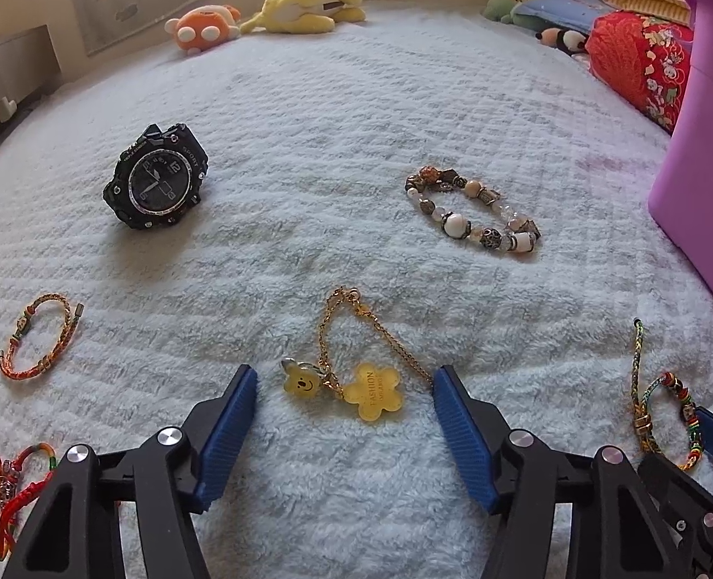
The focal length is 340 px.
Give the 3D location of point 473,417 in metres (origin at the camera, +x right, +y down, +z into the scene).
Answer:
(0.033, 0.035, 0.084)

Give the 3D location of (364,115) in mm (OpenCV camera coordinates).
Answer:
(7, -136, 237)

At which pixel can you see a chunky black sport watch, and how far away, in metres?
(156, 177), 0.153 metres

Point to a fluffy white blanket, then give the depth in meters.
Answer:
(346,113), 0.241 meters

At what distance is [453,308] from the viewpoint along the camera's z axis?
13.0 cm

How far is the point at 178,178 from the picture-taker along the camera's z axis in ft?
0.532

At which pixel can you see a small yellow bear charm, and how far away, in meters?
[301, 379], 0.110 meters

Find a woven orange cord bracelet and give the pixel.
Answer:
(40, 337)

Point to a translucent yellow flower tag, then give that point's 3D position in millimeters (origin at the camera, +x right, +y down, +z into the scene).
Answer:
(374, 393), at (6, 35, 109)

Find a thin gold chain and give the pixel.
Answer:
[377,326]

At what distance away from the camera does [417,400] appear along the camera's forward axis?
0.108 meters

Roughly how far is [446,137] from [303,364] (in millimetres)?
190

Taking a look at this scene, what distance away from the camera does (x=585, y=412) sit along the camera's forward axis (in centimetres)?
10.1

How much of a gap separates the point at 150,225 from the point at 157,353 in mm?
85

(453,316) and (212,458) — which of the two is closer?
(212,458)

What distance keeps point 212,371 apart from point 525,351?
0.392ft

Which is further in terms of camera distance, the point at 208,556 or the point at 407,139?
the point at 407,139

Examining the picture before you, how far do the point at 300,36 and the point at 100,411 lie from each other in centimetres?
61.0

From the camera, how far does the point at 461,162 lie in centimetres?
19.6

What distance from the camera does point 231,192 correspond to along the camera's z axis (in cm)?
17.8

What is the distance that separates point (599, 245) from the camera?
0.154 metres

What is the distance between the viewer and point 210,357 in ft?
0.384

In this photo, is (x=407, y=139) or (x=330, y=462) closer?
(x=330, y=462)
